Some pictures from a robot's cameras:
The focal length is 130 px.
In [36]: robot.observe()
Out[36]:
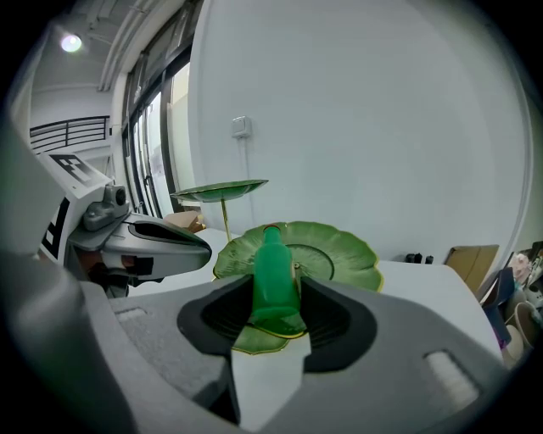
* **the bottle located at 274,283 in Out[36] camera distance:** 96 mm
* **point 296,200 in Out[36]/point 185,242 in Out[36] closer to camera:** point 185,242 in Out[36]
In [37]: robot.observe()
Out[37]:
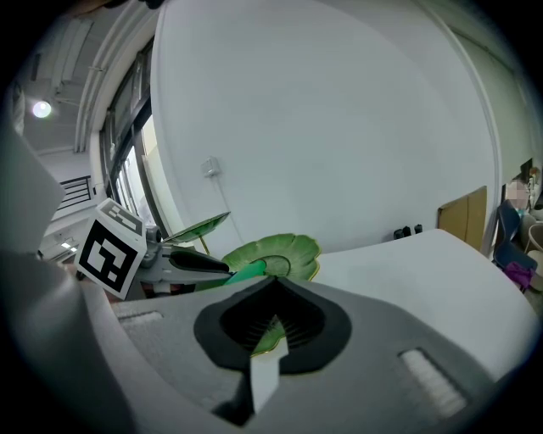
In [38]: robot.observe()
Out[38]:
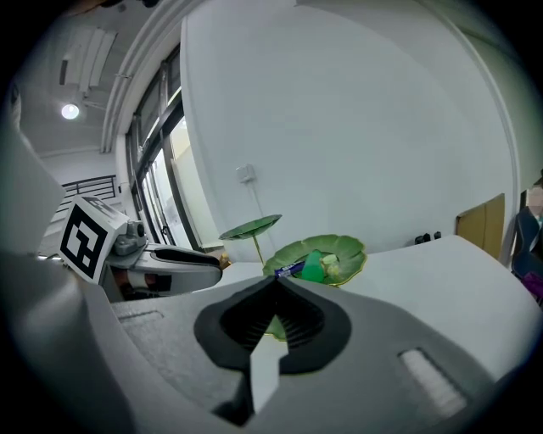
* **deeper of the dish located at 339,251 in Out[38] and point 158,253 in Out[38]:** the dish located at 339,251 in Out[38]
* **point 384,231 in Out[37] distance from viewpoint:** 476 mm
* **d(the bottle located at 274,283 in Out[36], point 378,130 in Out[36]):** 561 mm
